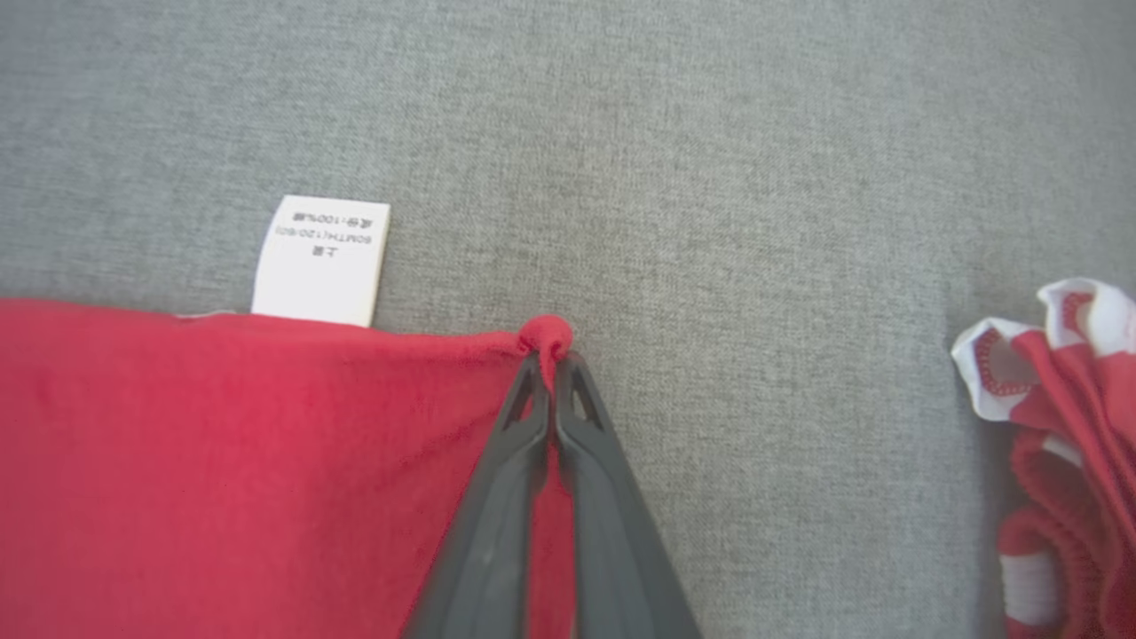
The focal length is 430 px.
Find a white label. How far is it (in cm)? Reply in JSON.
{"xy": [325, 240], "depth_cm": 10.5}
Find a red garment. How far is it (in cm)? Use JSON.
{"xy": [242, 449], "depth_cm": 9.6}
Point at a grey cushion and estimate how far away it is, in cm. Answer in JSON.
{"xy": [775, 183], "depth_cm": 12.2}
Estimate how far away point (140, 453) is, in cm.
9.4
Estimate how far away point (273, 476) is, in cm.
9.6
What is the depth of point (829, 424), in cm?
11.3
